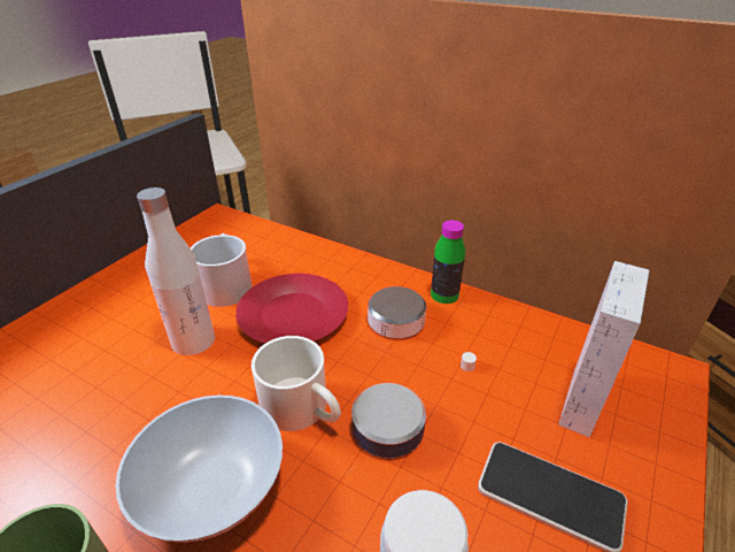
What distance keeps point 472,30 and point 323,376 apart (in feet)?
1.88

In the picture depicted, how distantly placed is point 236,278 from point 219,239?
81 mm

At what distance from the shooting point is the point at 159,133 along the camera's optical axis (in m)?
0.85

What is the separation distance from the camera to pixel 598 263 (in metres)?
0.85

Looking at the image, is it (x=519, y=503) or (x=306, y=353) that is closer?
(x=519, y=503)

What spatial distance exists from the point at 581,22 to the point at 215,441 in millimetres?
726

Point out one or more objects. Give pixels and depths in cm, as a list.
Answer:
- phone (555, 497): 50.5 cm
- bowl (199, 468): 53.5 cm
- can (396, 312): 69.6 cm
- plate (292, 307): 75.2 cm

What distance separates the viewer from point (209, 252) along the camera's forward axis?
0.79m

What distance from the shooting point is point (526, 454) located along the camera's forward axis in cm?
54.4

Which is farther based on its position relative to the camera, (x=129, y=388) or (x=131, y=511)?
(x=129, y=388)

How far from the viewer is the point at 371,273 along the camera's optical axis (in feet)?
2.72

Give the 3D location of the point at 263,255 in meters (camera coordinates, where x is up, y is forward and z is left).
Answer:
(0.036, 0.871, 0.184)

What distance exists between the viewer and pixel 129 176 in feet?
2.72

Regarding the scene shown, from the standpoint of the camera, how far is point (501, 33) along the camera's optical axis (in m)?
0.74

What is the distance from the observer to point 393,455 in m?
0.54

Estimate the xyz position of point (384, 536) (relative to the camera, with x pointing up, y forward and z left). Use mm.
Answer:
(-193, 365, -12)

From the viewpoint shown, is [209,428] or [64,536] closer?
[64,536]

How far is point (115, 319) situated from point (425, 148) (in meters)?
0.60
